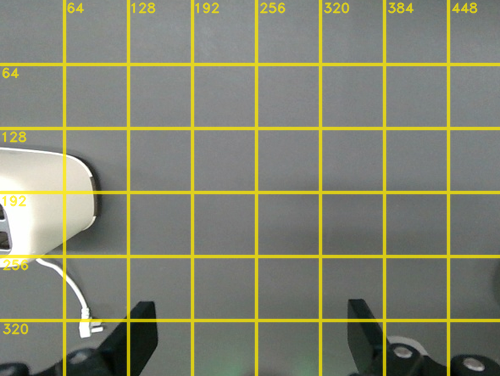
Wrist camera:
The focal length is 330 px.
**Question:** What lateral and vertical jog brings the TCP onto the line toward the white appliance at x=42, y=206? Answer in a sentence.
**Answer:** You point straight at the white appliance at x=42, y=206 after moving 0.292 m left and 0.027 m up.

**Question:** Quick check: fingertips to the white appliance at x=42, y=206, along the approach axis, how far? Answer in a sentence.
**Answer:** Along where the gripper points, the separation between its tips and the white appliance at x=42, y=206 is 0.264 m.

